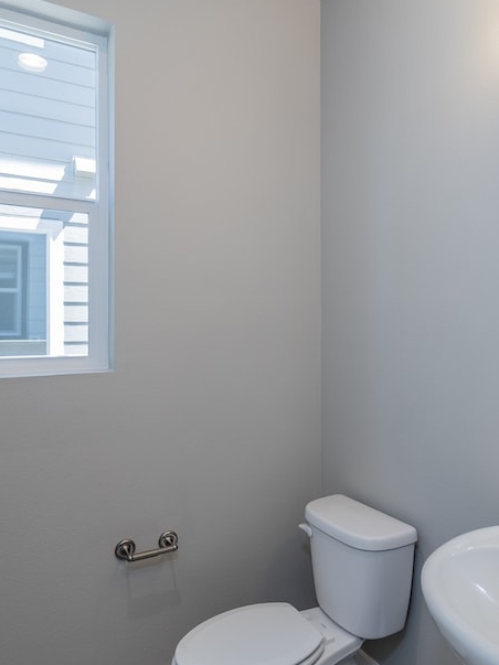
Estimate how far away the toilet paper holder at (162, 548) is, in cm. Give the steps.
Edges: (113, 554), (178, 542)
Real size: about 22.4 cm
Size in pixels = sqrt((178 - 113)^2 + (554 - 542)^2) = 66 px
Focal length: about 500 px
Depth = focal length * real size / size in pixels = 500 * 22.4 / 66 = 169.7 cm
